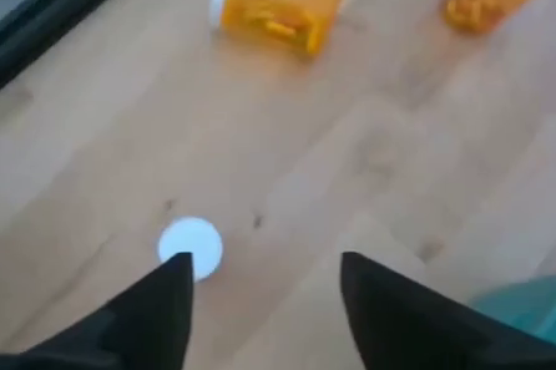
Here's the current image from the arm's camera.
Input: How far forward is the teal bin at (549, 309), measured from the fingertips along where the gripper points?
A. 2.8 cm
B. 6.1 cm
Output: A
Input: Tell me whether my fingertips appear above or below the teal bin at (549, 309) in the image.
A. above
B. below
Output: A
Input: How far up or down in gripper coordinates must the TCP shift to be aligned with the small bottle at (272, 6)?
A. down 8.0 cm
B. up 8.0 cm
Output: B
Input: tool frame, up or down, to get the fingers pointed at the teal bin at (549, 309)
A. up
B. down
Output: B
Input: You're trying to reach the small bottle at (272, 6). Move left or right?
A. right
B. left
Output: A
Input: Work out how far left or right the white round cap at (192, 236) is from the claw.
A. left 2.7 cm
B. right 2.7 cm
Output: A
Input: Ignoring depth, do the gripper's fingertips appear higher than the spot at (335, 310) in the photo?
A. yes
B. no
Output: A
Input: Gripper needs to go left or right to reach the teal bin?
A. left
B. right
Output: B
